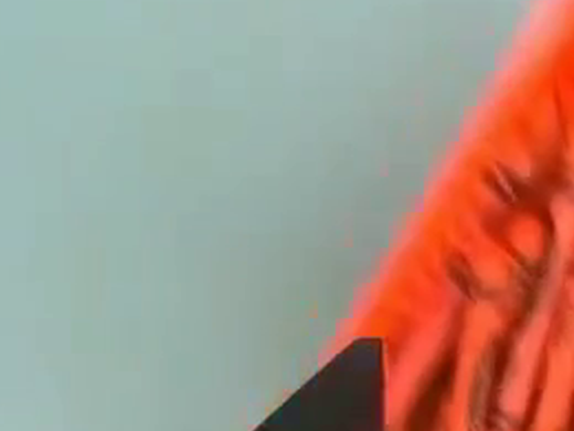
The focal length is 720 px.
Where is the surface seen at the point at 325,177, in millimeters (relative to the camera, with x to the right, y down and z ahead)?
(11, -10, 187)

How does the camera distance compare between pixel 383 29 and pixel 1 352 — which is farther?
pixel 1 352

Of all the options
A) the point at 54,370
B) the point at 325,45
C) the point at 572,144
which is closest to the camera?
the point at 572,144

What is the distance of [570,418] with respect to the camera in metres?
0.169

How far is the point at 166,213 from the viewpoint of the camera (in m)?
0.198

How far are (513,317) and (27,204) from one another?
0.428ft

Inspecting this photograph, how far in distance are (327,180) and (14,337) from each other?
97 mm

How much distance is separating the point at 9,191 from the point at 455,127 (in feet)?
0.389

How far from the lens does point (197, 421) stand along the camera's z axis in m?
0.202

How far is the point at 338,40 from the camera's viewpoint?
0.182 meters

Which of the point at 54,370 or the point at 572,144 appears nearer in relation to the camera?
the point at 572,144

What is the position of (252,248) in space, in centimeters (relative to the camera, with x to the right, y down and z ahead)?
(-0.8, 0.9, 19.3)

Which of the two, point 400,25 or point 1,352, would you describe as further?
point 1,352

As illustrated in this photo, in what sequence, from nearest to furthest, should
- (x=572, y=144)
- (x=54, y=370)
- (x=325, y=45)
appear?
1. (x=572, y=144)
2. (x=325, y=45)
3. (x=54, y=370)

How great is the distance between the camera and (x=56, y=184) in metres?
0.204

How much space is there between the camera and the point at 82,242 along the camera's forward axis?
0.204 m

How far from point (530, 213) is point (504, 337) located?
31 mm

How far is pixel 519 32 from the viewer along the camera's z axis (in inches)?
6.78

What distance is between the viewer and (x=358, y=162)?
18.5 centimetres

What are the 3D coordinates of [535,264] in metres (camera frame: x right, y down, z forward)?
(0.060, 0.012, 0.165)

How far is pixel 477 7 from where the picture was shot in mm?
174

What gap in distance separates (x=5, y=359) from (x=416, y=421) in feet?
0.375

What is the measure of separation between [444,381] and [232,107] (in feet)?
0.289
